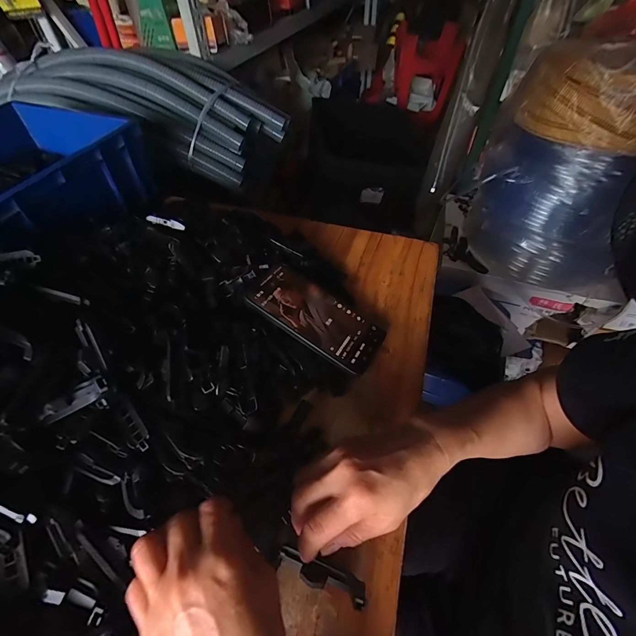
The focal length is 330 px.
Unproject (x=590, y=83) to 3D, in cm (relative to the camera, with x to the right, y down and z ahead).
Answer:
(46.6, -39.9, 56.6)

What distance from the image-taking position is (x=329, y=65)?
1.639m

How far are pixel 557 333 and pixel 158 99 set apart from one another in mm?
1122

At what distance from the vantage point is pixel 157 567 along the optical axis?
0.197 meters

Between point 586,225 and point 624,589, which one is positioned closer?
point 624,589

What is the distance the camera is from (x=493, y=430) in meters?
0.307

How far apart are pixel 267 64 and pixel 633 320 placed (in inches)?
57.25

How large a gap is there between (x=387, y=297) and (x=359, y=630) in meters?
0.340

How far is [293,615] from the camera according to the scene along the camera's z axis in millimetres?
250

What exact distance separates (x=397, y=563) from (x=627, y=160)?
2.501 feet

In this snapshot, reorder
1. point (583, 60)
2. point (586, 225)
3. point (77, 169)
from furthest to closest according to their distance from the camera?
1. point (586, 225)
2. point (583, 60)
3. point (77, 169)

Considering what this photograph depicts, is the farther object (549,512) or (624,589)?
(549,512)

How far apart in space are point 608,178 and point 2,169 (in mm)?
1071

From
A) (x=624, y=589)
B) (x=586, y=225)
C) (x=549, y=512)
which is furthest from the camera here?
(x=586, y=225)

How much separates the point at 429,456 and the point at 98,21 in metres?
1.150

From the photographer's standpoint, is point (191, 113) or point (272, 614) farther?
point (191, 113)

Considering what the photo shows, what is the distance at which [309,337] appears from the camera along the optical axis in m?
0.372

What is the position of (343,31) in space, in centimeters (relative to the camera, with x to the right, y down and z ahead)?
(12.7, -143.9, 166.6)

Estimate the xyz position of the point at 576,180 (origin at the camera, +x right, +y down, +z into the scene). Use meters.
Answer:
(0.505, -0.269, 0.647)

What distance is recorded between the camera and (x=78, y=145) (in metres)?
0.637

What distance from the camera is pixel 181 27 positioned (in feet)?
2.667

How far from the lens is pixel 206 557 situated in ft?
0.628

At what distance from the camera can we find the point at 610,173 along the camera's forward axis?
62.6cm
